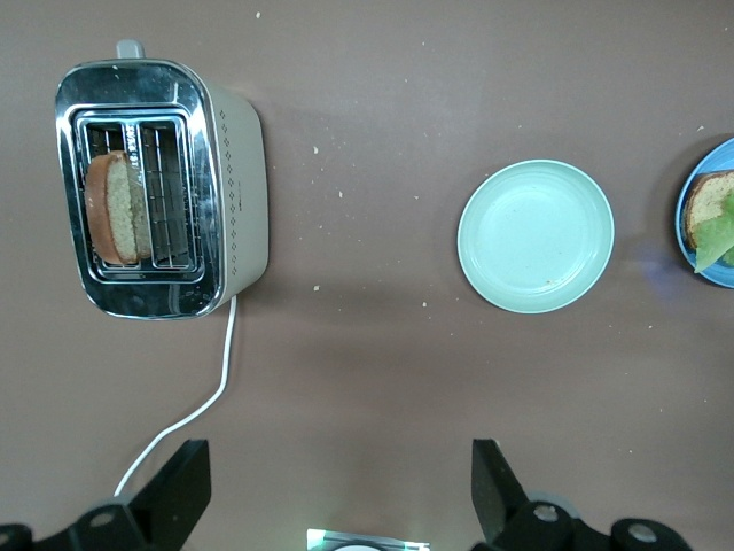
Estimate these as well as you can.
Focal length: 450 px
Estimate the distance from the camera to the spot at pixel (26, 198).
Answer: 0.617 m
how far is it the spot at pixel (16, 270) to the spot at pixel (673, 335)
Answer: 0.940 m
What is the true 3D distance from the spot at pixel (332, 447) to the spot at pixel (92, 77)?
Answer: 0.552 m
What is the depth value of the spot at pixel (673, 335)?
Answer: 0.611 m
